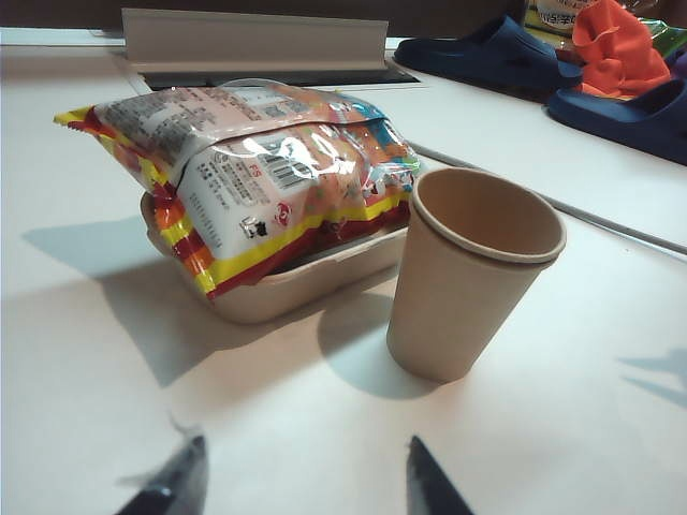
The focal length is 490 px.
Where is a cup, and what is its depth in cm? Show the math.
Pixel: (485, 235)
Endpoints: (460, 376), (496, 177)
Apparent span = √((496 - 460)² + (376 - 177)²) = 202 px
True span ≈ 11.0 cm
Depth = focal length · true span / apparent span = 490 · 11.0 / 202 = 26.7 cm
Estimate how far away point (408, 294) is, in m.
0.246
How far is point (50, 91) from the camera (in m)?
0.463
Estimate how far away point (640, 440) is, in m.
0.266
